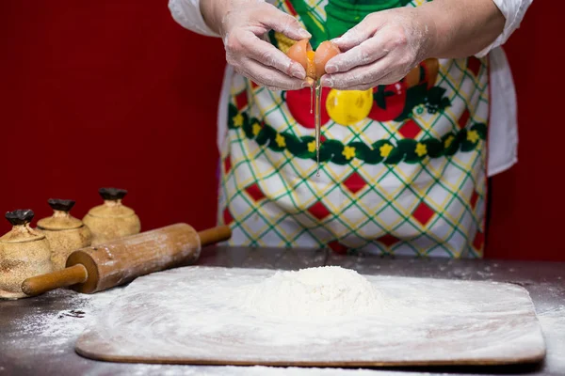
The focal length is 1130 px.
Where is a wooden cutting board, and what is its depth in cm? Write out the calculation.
Position in the image: (343, 342)
Edges: (90, 327), (539, 327)
Span in the image = 539 − 90 = 449 px
Actual span ≈ 68.4 cm
Distance from the camera = focal length × actual span / span in the image = 1130 × 68.4 / 449 = 172.1 cm
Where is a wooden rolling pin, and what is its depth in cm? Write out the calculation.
Position in the image: (127, 259)
Edges: (22, 289), (231, 231)
Span in the image = √((231 − 22)² + (289 − 231)²) = 217 px
Actual span ≈ 38.5 cm
Distance from the camera = focal length × actual span / span in the image = 1130 × 38.5 / 217 = 200.5 cm
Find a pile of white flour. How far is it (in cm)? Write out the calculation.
Position in the image: (313, 294)
Edges: (243, 296), (380, 294)
Span in the image = √((380 − 243)² + (296 − 294)²) = 137 px
Actual span ≈ 22.0 cm
Distance from the camera = focal length × actual span / span in the image = 1130 × 22.0 / 137 = 181.5 cm
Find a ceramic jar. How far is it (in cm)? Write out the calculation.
Position in the image: (63, 232)
Edges: (59, 199), (64, 267)
Span in the image = √((64 − 59)² + (267 − 199)²) = 68 px
Actual span ≈ 12.1 cm
Distance from the camera = focal length × actual span / span in the image = 1130 × 12.1 / 68 = 201.1 cm
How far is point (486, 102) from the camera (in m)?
2.38
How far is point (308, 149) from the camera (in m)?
2.30
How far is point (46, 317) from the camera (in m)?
1.81
